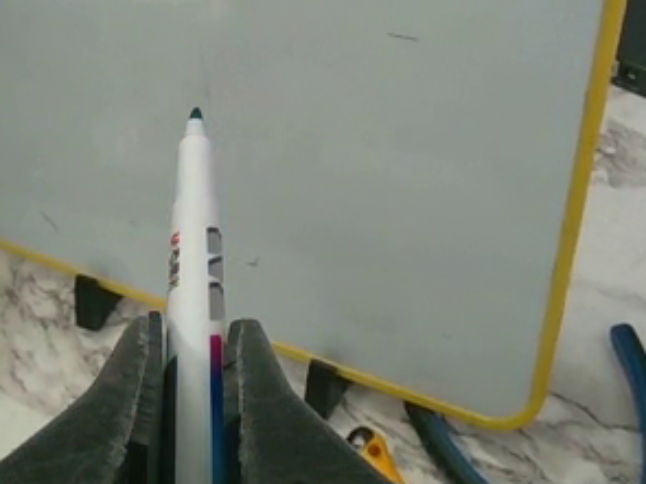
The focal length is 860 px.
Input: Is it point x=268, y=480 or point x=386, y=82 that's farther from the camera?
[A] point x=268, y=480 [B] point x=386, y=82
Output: B
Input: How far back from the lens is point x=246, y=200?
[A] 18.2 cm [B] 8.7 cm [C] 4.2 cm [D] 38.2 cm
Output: D
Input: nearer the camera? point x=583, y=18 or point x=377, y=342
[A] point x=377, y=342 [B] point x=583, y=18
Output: B
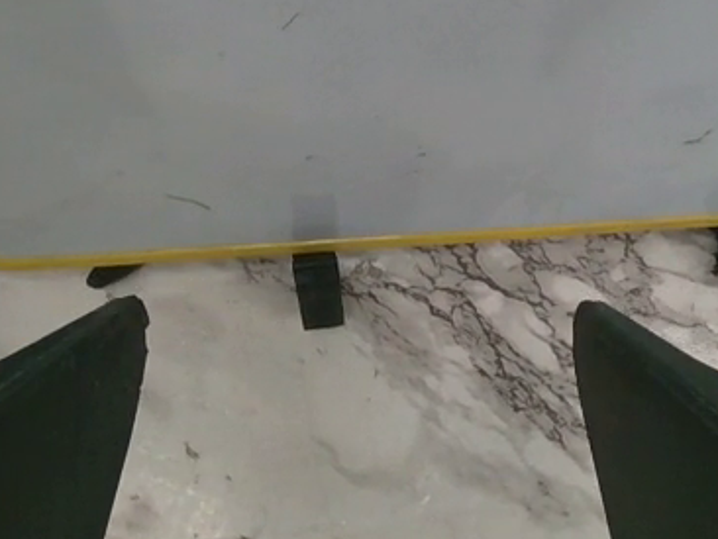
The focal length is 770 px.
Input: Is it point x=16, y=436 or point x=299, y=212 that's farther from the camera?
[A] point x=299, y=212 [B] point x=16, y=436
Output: A
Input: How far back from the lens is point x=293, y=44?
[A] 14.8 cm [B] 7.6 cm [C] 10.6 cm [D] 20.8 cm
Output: A
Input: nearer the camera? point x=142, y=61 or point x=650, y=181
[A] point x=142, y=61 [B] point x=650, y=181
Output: A
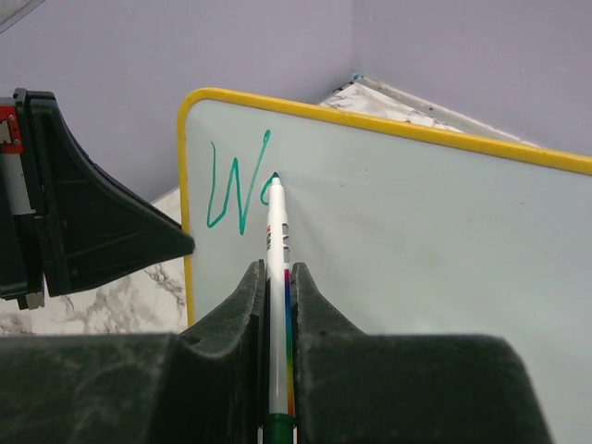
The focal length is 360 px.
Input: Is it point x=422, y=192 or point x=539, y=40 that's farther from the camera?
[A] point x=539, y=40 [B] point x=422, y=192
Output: A
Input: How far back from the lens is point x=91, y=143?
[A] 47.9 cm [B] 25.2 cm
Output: A
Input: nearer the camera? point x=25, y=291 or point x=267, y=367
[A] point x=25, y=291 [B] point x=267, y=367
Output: B
